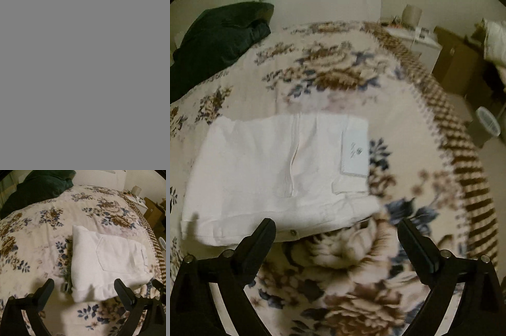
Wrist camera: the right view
[request] Which is nearer to the camera, would you say: the spot at pixel <466, 223> or the spot at pixel <470, 174>?
[reply] spot at pixel <466, 223>
[request] Could you tell me how far apart the spot at pixel <470, 174> and the spot at pixel <234, 110> really are (metres)? Digits only.
[reply] 0.540
[request] Checking: how far is the spot at pixel <385, 179> from the spot at pixel <367, 54> (metres)? Digits only.
[reply] 0.436
[request] Less than 0.2 metres from the camera: is that where the spot at pixel <386, 128> is? (Y/N)
[reply] N.
[request] Does the spot at pixel <385, 179> or the spot at pixel <367, 54> sit farther from the camera?
[reply] spot at pixel <367, 54>
[request] Using depth, how far is the spot at pixel <402, 174> from the spot at pixel <386, 128> (metres)? Digits only.
[reply] 0.091
